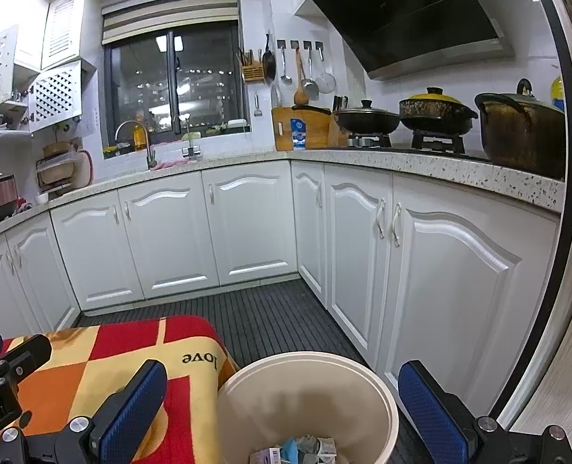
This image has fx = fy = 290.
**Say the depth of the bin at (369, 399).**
The depth is 37.1 centimeters.

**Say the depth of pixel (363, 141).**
The depth is 123.3 centimeters.

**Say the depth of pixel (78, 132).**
The depth is 157.8 centimeters.

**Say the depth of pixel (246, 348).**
The depth is 112.3 centimeters.

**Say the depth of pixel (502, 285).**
The depth is 37.1 centimeters.

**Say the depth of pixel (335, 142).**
The depth is 167.0 centimeters.

